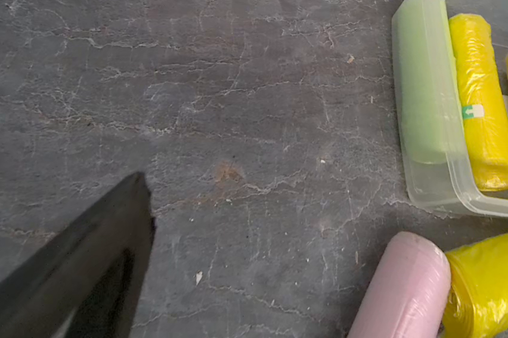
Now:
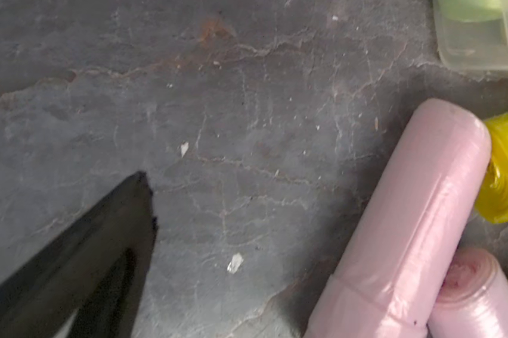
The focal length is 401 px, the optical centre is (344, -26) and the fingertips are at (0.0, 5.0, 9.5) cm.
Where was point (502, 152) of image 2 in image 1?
[460, 279]
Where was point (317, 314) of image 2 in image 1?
out of view
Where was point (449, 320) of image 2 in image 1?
out of view
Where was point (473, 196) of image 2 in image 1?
[437, 319]
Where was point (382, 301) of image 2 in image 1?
out of view
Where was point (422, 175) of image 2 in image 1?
[393, 298]
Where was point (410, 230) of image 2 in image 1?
out of view
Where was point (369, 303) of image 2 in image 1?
out of view
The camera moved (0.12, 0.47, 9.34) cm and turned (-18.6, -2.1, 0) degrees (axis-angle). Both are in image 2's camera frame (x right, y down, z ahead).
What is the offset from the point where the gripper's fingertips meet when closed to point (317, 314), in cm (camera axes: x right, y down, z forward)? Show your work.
Same point in image 1: out of view, so can't triangulate
Depth ~ 18.8 cm
Right of the camera ~ -1.3 cm
Down from the camera ~ 15.0 cm
From the fingertips = (right, down, depth) - fingertips = (-1.3, 15.0, 18.8) - (0.0, 5.0, 9.5) = (-1.3, 10.0, 9.3) cm
Would closing now pinch that exact spot? no
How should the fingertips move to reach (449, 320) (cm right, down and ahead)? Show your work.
Same point in image 1: out of view, so can't triangulate
Depth ~ 19.8 cm
Right of the camera ~ 5.2 cm
Down from the camera ~ 16.1 cm
From the fingertips = (right, down, depth) - fingertips = (5.2, 16.1, 19.8) - (0.0, 5.0, 9.5) = (5.2, 11.1, 10.3) cm
Would closing now pinch that exact spot? no
